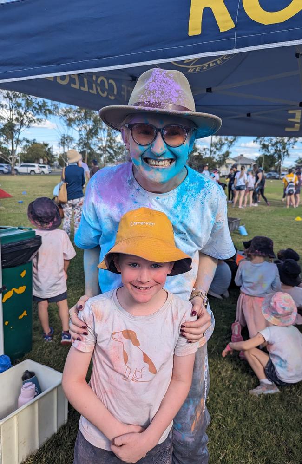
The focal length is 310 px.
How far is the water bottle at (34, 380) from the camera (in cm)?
222.3
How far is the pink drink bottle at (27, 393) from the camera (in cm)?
207.0
